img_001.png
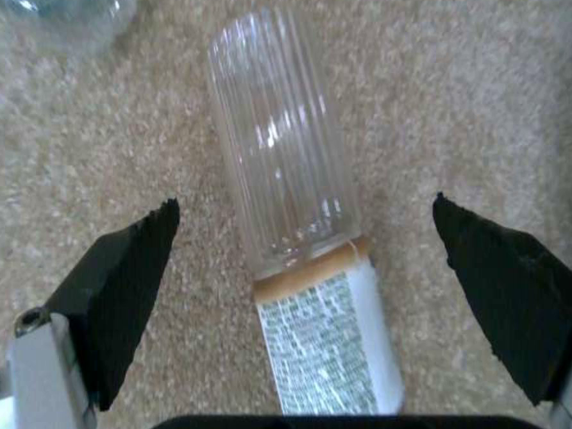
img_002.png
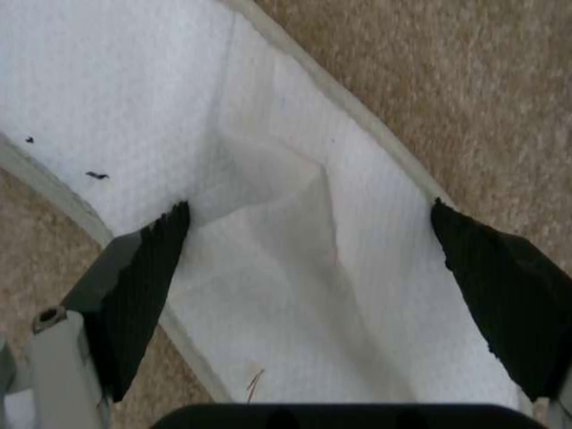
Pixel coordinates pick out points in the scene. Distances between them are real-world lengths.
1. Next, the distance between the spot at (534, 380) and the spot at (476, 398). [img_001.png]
12.2 cm
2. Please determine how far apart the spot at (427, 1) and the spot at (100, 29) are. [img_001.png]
18.5 cm
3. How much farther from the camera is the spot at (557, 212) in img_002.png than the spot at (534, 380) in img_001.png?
5.7 cm
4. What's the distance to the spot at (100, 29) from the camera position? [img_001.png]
15.0 cm
